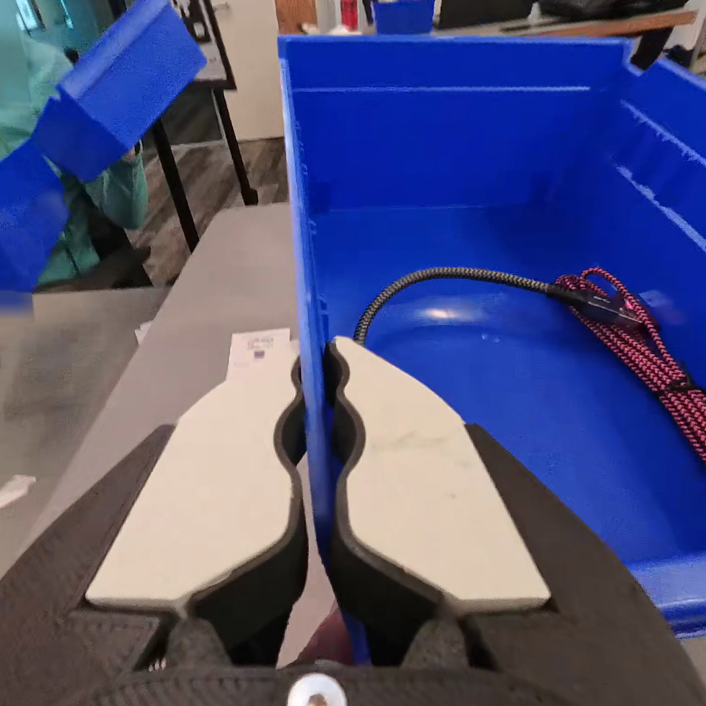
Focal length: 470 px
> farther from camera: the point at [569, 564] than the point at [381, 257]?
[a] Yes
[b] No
[b]
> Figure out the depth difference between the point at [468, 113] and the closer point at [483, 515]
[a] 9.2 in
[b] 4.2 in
[a]
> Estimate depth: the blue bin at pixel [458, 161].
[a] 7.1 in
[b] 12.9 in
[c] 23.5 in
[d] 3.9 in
[b]
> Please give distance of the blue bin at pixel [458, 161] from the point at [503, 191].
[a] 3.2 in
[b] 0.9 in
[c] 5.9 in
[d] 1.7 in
[d]
